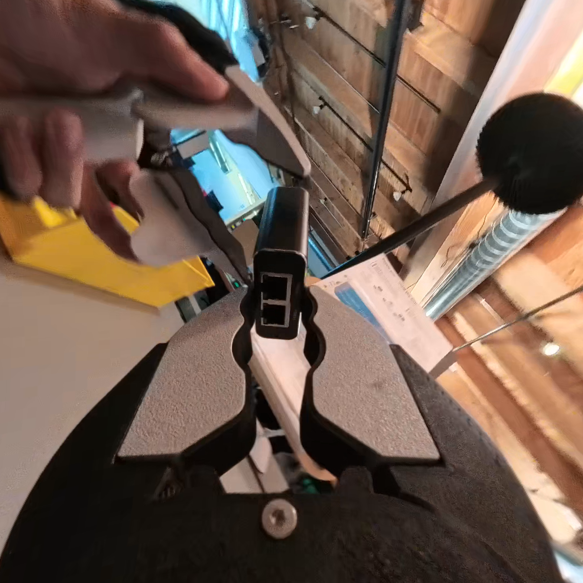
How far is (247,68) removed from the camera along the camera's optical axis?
5.019 meters

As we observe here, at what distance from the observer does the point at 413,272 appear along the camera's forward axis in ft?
14.430

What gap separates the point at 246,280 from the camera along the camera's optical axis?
7.82 inches

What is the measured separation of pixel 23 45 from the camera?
4.58 inches

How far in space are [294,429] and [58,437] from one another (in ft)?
1.097

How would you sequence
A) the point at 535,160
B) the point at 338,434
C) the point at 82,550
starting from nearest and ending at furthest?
1. the point at 82,550
2. the point at 338,434
3. the point at 535,160

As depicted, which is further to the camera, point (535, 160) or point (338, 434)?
point (535, 160)

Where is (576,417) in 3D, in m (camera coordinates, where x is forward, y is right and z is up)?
(3.693, 3.450, -1.556)

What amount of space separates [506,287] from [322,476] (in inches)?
139.97

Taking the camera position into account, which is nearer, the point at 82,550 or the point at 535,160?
the point at 82,550

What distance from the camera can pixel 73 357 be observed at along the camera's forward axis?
244 millimetres

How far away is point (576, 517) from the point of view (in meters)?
4.439

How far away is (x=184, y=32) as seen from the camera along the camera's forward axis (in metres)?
0.136

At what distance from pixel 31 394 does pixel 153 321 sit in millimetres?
266

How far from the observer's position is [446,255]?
3551 millimetres

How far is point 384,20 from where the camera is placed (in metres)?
3.021

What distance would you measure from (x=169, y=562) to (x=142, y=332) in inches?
15.60

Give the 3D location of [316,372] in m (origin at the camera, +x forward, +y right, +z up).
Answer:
(0.082, 0.007, -0.023)

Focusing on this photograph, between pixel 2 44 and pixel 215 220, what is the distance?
0.114 meters

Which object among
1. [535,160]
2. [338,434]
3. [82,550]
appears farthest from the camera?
[535,160]

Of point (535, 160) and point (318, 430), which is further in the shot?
point (535, 160)

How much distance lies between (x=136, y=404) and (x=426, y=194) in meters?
4.715

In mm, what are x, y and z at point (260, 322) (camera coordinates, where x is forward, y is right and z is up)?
(132, -14, -15)
